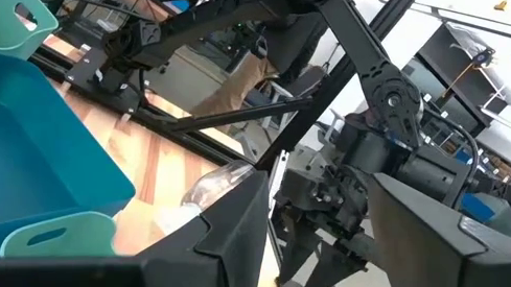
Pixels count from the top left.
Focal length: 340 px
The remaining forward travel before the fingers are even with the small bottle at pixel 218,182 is 37.8 cm.
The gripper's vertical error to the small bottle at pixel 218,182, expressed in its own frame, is 20.6 cm down.
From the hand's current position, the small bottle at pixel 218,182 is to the left.
